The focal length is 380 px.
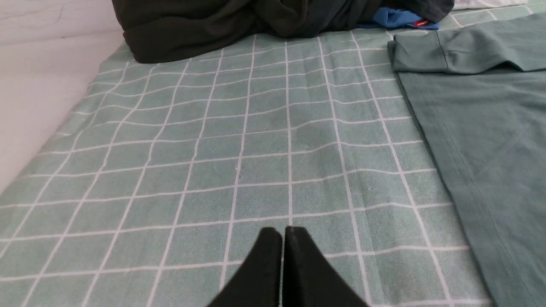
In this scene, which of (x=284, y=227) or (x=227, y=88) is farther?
(x=227, y=88)

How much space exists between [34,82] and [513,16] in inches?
28.44

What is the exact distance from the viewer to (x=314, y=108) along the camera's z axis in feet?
1.36

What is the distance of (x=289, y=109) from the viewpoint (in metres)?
0.42

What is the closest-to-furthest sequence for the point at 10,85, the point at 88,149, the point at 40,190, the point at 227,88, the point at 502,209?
the point at 502,209, the point at 40,190, the point at 88,149, the point at 227,88, the point at 10,85

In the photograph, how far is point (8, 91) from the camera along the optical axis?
0.61 m

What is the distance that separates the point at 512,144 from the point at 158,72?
0.44 metres

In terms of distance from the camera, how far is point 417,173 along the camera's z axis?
1.044ft

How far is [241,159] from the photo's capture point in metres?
0.37

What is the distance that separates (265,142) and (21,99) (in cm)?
42.5

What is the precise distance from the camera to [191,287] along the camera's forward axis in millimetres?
265

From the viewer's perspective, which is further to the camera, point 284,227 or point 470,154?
point 470,154

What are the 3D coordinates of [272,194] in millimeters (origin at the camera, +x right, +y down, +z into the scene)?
(-2, 31, 323)

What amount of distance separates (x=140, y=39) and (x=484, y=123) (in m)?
0.47

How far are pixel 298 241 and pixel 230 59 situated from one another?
483 millimetres

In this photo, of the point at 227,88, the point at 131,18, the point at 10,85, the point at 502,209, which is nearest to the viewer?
the point at 502,209

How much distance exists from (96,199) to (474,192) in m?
0.32

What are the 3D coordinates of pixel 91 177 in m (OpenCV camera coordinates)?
(-0.180, 0.018, 0.378)

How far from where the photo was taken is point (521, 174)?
301 mm

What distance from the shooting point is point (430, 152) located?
33.8 centimetres

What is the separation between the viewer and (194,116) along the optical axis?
0.44 meters

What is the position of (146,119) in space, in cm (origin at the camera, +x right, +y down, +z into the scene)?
(-14.9, -4.5, 45.0)

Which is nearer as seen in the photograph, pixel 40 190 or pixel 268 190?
pixel 268 190
